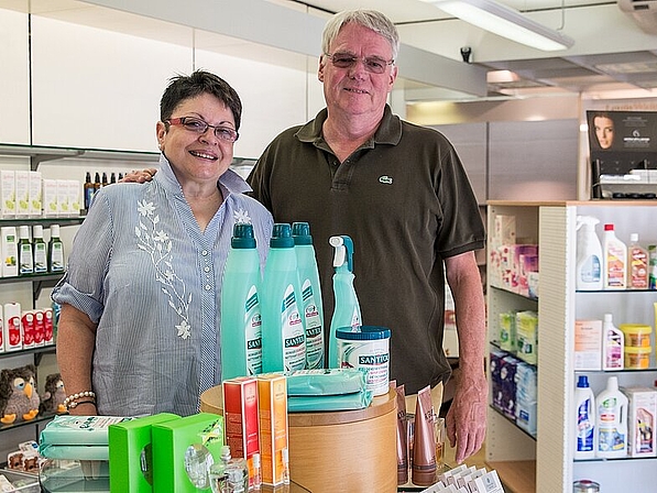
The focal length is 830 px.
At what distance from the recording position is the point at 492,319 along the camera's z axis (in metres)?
5.69

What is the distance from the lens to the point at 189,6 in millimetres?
4396

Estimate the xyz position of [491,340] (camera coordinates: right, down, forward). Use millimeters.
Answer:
(1124, 650, 5721)

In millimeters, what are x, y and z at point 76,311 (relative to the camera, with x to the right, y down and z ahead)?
(-656, 170, 2147)

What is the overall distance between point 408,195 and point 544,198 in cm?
588

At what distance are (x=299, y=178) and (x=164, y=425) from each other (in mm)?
1415

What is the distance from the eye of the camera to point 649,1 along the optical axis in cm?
562

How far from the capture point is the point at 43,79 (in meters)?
4.33

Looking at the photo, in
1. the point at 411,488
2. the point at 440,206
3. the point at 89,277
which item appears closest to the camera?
the point at 411,488

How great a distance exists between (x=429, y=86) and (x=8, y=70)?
13.0 feet

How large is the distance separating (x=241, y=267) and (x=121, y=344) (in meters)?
0.69

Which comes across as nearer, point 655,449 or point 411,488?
point 411,488

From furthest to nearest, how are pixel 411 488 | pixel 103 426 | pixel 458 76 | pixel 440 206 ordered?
pixel 458 76
pixel 440 206
pixel 411 488
pixel 103 426

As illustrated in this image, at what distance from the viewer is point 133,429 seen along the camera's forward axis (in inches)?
49.0

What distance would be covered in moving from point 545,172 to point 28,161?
5268 mm

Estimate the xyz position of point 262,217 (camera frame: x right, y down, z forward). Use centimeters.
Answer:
(-18, -8, 230)

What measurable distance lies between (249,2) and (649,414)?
3258mm

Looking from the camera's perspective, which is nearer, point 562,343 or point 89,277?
point 89,277

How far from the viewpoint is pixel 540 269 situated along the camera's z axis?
483 centimetres

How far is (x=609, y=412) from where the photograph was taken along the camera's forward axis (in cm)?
451

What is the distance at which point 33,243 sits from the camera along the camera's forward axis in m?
4.36

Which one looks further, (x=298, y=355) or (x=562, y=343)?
(x=562, y=343)

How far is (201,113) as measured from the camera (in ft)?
6.83
